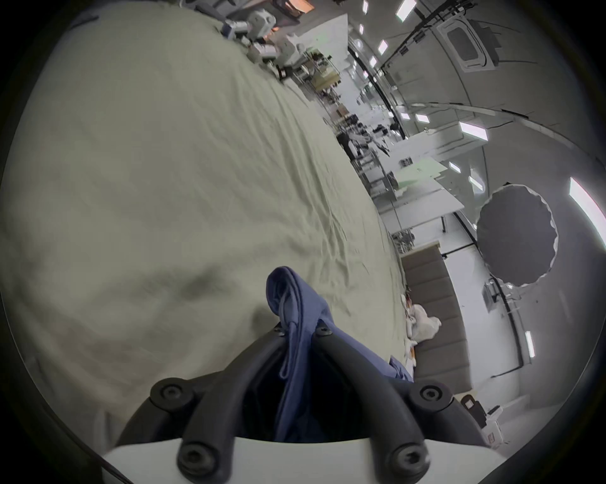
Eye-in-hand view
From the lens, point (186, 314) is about 117 millimeters away.
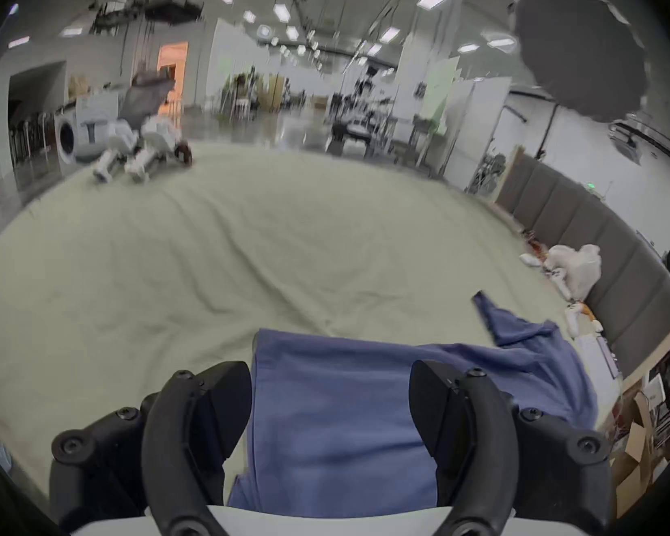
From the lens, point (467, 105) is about 2472 millimeters away.
